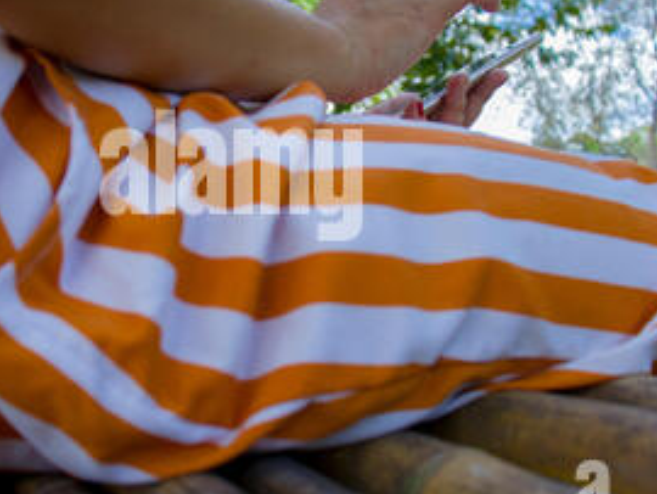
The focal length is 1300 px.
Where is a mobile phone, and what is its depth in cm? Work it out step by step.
Location: (487, 66)
Edges: (424, 105), (541, 35)
Span in pixels = √((541 − 424)² + (105 − 35)²) = 136 px
Real span ≈ 12.0 cm
Depth = focal length × real span / span in pixels = 1300 × 12.0 / 136 = 114.7 cm
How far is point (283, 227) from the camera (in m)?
0.819
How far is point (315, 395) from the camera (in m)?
0.787
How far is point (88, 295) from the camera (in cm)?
79.0
